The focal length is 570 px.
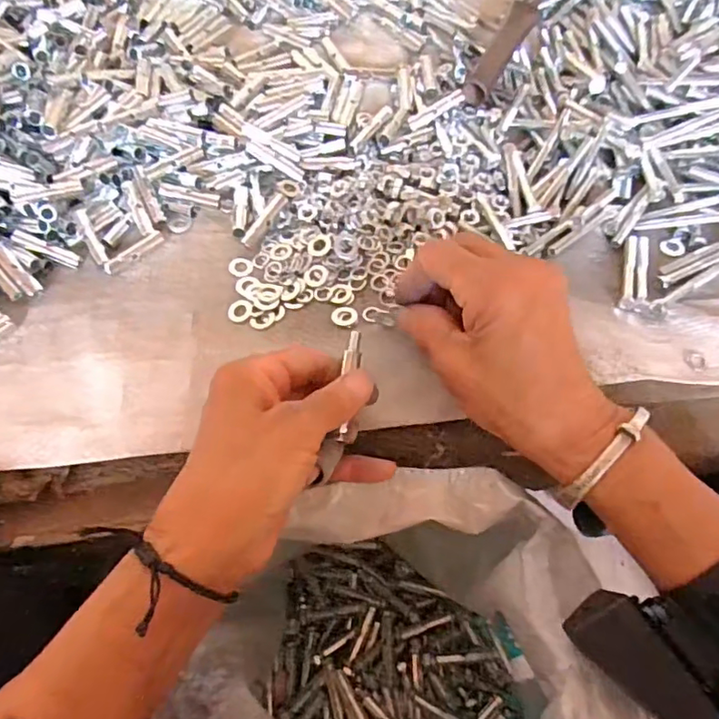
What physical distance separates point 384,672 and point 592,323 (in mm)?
299

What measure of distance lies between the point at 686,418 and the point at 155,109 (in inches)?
15.84

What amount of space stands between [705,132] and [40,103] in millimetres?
447

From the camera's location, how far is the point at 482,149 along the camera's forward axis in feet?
1.336

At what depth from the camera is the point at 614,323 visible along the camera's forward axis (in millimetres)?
334

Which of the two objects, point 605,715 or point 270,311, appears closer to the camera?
point 605,715

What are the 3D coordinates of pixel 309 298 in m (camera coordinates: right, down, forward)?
(-0.032, -0.038, 0.356)

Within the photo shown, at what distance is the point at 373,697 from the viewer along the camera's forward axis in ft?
1.381

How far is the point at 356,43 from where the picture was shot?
0.483m

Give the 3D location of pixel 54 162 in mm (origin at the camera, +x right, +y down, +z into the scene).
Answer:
(-208, -133, 387)

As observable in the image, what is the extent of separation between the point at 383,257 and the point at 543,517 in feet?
0.595

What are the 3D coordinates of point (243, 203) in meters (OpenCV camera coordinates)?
(-0.080, -0.107, 0.394)

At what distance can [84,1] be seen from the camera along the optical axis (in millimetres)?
495

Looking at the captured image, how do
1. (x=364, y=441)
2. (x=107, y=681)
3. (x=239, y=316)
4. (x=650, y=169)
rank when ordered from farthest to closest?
(x=650, y=169), (x=239, y=316), (x=364, y=441), (x=107, y=681)

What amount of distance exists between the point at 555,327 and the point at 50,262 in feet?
1.045

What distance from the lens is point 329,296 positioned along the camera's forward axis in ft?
1.169

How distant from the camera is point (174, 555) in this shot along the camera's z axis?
212mm

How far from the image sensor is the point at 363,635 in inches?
17.66

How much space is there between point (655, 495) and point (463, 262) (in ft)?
0.439

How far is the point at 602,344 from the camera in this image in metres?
0.320

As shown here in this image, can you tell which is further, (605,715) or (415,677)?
(415,677)

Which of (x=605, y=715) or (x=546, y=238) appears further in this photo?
(x=546, y=238)

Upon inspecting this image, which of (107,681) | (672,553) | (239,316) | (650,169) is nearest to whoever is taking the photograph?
(107,681)
